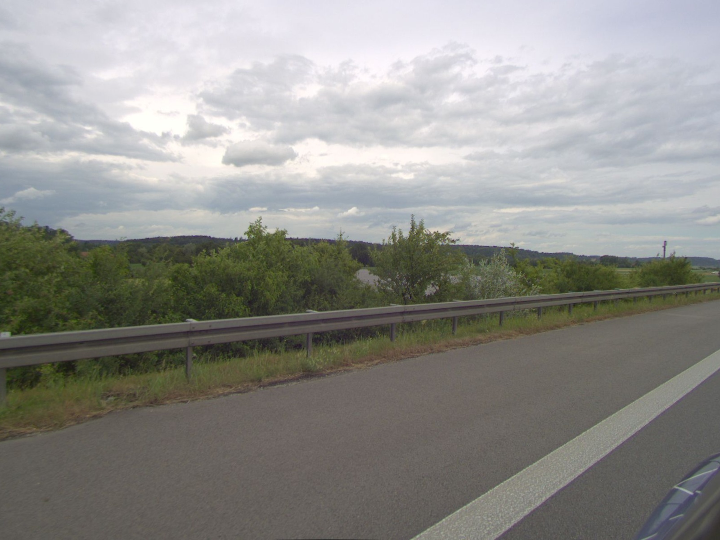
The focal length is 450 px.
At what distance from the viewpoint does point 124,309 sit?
25.1ft

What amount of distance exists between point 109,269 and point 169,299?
6.55 ft

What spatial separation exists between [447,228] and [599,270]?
10.0m

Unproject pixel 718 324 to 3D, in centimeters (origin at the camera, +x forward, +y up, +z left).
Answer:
(1221, -135, -919)

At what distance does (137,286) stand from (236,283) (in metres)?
2.00

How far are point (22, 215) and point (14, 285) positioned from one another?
2.32m

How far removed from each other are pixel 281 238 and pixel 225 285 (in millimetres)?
1978

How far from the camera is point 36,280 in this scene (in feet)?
22.6

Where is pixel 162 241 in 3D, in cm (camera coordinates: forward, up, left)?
(951, 60, 433)

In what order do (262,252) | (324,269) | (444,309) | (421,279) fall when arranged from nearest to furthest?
(444,309)
(262,252)
(324,269)
(421,279)

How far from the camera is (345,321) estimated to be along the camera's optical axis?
712 cm

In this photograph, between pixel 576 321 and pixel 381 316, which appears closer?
pixel 381 316

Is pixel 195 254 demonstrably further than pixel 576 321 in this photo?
No

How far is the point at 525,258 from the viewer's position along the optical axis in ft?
76.8

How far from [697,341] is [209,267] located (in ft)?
33.5

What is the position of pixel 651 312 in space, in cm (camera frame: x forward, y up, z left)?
(1491, -129, -923)

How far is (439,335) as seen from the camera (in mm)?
8564

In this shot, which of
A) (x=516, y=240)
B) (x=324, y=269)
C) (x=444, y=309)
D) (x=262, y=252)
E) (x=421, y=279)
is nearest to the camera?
(x=444, y=309)

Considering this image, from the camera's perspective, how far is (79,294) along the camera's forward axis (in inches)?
278

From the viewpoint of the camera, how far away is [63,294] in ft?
25.2

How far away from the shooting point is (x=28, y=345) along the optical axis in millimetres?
4284

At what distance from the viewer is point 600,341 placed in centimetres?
910

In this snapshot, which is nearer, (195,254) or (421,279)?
(195,254)
